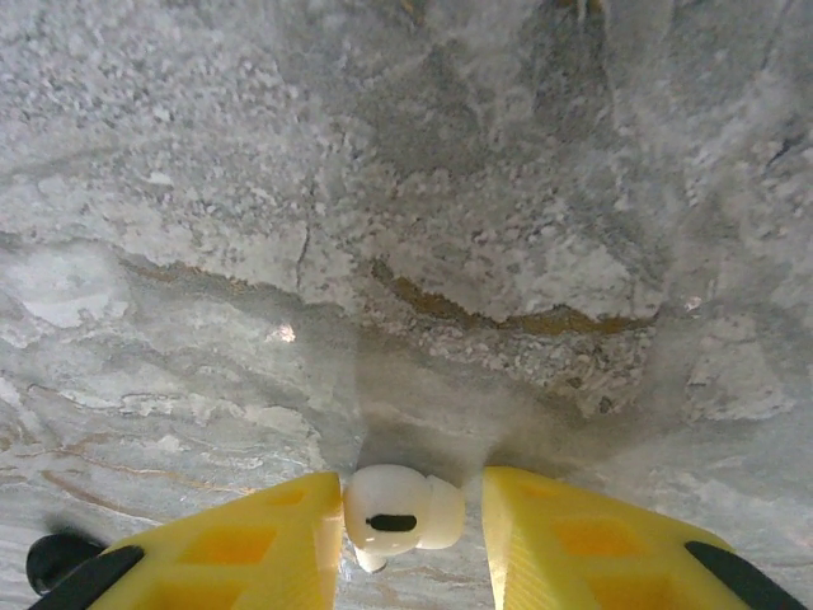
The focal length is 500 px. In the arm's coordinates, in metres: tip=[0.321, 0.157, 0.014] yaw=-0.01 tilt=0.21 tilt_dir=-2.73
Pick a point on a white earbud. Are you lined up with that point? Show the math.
White earbud: pixel (399, 508)
Spot straight below the gripper: (413, 493)
Gap right in the picture ~ -0.002 m
Gap up in the picture ~ 0.003 m
Picture right, in the arm's axes = (cos(yaw), sin(yaw)) = (cos(-0.01), sin(-0.01)) = (1.000, -0.010)
Picture up, in the arm's axes = (-sin(yaw), cos(yaw)) = (0.010, 1.000)
Move = gap right * picture right + gap up * picture up = -0.002 * (1.000, -0.010) + 0.003 * (0.010, 1.000) = (-0.002, 0.003) m
New position = tip + move = (0.321, 0.157) + (-0.002, 0.003) = (0.319, 0.160) m
Length of the move = sqrt((-0.002)**2 + 0.003**2) = 0.004 m
Lined up (within 0.02 m)? 0.004 < 0.02, so yes
